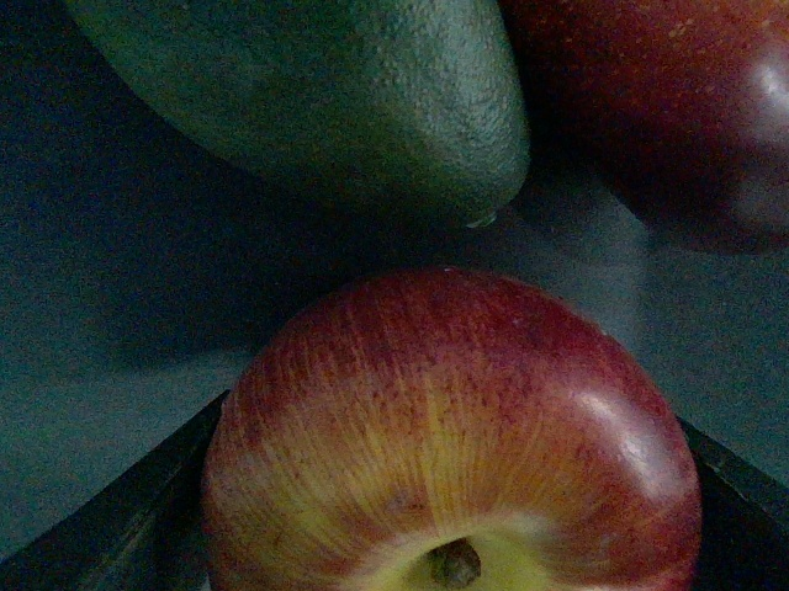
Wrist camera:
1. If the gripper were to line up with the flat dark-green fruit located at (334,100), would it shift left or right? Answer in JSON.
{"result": "left"}
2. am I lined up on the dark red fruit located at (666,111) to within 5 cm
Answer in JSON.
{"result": false}
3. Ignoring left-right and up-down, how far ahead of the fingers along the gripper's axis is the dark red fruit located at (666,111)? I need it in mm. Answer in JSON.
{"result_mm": 5}
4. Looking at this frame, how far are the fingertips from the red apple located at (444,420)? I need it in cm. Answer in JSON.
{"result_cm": 4.0}
